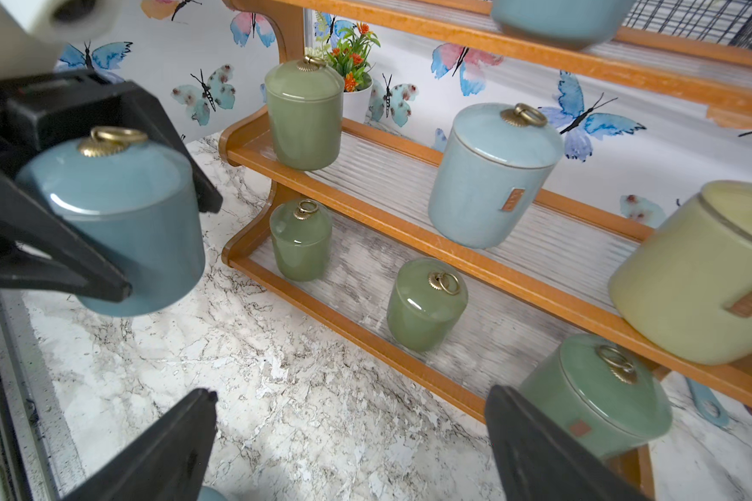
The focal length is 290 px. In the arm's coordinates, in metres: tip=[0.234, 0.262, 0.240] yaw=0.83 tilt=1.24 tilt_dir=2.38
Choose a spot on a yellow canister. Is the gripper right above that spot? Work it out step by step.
Yellow canister: pixel (681, 289)
Where the gripper would land: (325, 495)
Offset right in the image ≈ 0.213 m
Offset up in the image ≈ 0.078 m
Image right, in the arm's axes = (cos(yaw), sin(yaw)) = (cos(0.83), sin(0.83)) = (0.675, 0.738)
Image up, in the arm's axes = (-sin(yaw), cos(yaw)) = (-0.738, 0.675)
Move = offset right · image right + offset up · image up = 0.213 · (0.675, 0.738) + 0.078 · (-0.738, 0.675) = (0.086, 0.210) m
Target = tip + move = (0.234, 0.262) + (0.086, 0.210) = (0.320, 0.472) m
Length of the move = √(0.086² + 0.210²) = 0.227 m
Lined up (within 0.02 m)? 0.227 ≥ 0.02, so no
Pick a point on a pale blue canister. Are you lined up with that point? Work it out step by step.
Pale blue canister: pixel (572, 17)
Where the gripper would land: (325, 495)
Offset right in the image ≈ 0.115 m
Offset up in the image ≈ 0.159 m
Image right, in the arm's axes = (cos(yaw), sin(yaw)) = (cos(0.83), sin(0.83)) = (0.675, 0.738)
Image up, in the arm's axes = (-sin(yaw), cos(yaw)) = (-0.738, 0.675)
Move = offset right · image right + offset up · image up = 0.115 · (0.675, 0.738) + 0.159 · (-0.738, 0.675) = (-0.040, 0.192) m
Target = tip + move = (0.234, 0.262) + (-0.040, 0.192) = (0.194, 0.454) m
Length of the move = √((-0.040)² + 0.192²) = 0.196 m
Lined up (within 0.02 m)? 0.196 ≥ 0.02, so no
